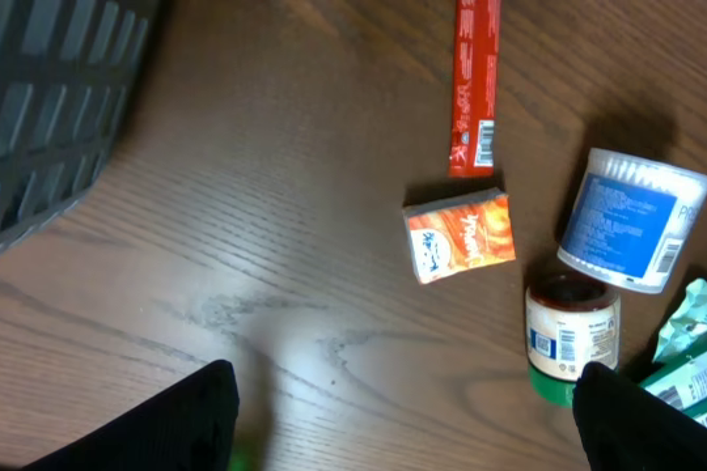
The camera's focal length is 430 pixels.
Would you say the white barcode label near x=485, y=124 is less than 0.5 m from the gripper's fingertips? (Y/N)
Y

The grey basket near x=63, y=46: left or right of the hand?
Left

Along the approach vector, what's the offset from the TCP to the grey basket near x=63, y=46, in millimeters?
97 mm

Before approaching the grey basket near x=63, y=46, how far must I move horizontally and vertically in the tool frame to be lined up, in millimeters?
Left 123 mm; up 67 mm

